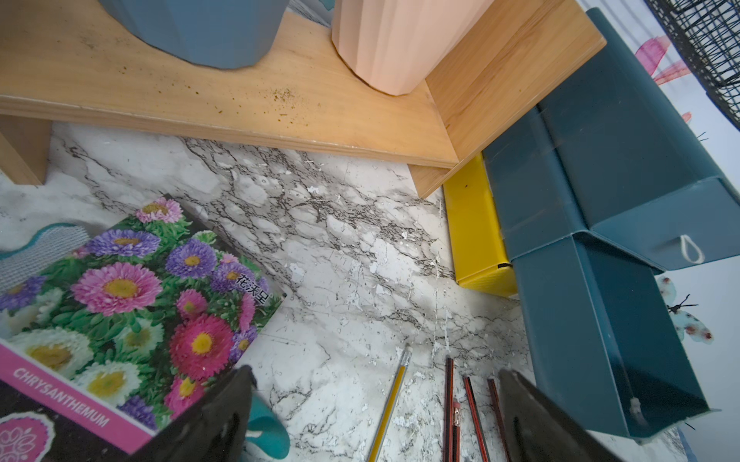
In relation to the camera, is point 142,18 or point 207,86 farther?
point 207,86

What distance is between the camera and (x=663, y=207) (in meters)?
0.184

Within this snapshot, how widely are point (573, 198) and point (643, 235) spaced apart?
0.201ft

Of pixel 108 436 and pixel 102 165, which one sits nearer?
pixel 108 436

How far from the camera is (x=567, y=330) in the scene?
0.700ft

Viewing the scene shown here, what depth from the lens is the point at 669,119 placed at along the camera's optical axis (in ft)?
0.595

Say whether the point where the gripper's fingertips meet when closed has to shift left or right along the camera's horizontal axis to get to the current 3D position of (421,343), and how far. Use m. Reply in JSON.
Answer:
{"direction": "right", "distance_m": 0.050}

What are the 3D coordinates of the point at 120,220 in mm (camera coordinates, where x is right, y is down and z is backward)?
(-178, -10, -182)

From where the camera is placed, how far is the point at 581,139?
0.232 meters

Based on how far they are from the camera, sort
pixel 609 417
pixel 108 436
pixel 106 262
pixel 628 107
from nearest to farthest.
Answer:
1. pixel 108 436
2. pixel 106 262
3. pixel 609 417
4. pixel 628 107

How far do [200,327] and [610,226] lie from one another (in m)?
0.313

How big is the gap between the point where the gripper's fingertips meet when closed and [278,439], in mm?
120

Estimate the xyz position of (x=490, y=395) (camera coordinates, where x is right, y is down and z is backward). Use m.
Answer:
(0.128, 0.165, -0.285)

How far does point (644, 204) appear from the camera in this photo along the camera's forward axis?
18.3cm

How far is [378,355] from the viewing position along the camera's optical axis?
239 mm

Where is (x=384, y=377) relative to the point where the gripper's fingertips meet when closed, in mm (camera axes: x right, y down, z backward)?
(10, 69, -139)

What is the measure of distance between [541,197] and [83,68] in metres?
0.340

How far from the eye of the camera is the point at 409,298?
0.927ft

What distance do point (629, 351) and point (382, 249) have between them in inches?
11.72

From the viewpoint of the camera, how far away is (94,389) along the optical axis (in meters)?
0.132

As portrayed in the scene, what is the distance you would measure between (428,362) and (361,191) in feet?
0.621

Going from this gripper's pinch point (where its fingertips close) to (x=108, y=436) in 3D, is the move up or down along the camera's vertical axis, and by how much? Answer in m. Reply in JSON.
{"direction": "down", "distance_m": 0.044}

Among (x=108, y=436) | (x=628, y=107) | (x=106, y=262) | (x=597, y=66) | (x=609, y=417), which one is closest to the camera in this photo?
(x=108, y=436)

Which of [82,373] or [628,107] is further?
[628,107]

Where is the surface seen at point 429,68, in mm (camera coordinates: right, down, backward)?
(55, -155, -257)

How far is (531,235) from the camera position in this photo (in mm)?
252

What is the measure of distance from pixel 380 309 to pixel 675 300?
2.460 feet
